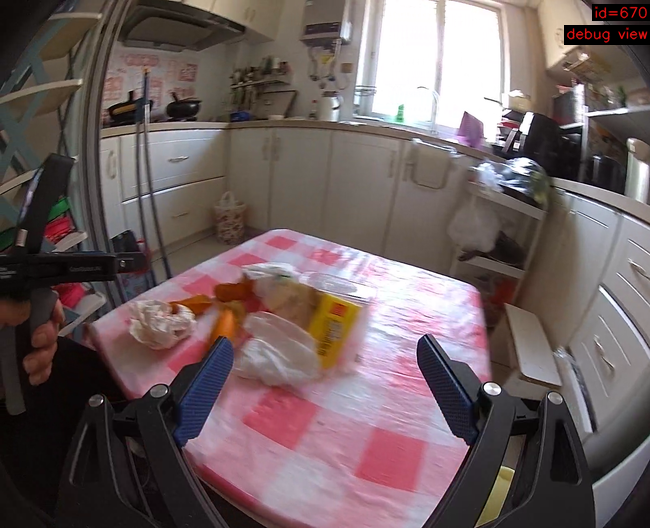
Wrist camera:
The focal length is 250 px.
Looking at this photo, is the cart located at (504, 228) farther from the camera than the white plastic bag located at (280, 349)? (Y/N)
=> Y
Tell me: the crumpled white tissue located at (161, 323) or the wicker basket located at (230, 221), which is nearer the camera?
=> crumpled white tissue
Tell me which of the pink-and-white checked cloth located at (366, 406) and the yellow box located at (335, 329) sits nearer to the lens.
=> pink-and-white checked cloth
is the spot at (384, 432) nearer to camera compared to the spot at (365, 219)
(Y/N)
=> Y
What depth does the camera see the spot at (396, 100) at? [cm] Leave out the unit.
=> 142.4
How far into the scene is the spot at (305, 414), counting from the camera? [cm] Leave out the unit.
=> 20.7
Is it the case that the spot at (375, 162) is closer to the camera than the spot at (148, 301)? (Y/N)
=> N
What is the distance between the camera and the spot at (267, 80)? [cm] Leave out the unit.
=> 147.7
